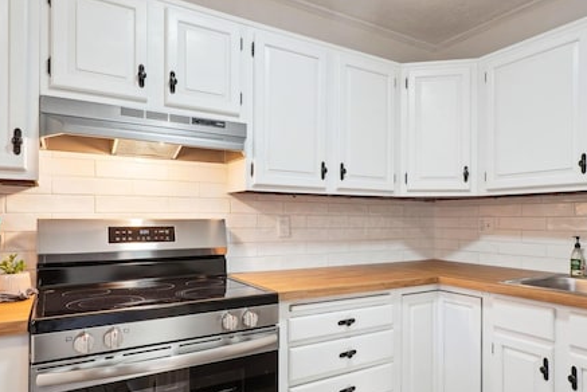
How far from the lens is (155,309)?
60.1 inches

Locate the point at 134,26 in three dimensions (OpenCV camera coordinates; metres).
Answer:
(-0.63, -0.69, 1.92)

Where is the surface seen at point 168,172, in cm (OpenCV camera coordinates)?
(-61, -11, 227)

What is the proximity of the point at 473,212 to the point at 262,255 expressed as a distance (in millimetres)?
1408

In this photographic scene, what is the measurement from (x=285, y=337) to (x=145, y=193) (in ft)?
3.22

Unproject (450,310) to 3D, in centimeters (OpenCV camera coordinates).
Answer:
(81, 59, 217)

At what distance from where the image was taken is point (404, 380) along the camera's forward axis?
2116mm

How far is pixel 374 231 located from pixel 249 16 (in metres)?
1.49

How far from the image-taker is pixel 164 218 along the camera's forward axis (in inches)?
88.4

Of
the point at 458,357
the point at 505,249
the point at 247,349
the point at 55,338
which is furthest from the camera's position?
the point at 505,249

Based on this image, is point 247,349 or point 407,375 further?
point 407,375

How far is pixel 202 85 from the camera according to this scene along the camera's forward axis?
2037 mm

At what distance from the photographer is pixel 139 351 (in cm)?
150

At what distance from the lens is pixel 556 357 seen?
1.69 meters

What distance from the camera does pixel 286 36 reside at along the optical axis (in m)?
2.25

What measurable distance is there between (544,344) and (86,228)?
79.4 inches

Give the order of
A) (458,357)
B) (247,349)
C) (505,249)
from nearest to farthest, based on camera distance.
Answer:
(247,349), (458,357), (505,249)

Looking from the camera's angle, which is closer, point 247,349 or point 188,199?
point 247,349

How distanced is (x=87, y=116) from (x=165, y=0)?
606 mm

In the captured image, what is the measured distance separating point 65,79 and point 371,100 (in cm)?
147

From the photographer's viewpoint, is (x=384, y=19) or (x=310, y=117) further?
(x=384, y=19)

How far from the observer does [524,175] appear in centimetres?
216

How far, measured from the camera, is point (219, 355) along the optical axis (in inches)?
63.8
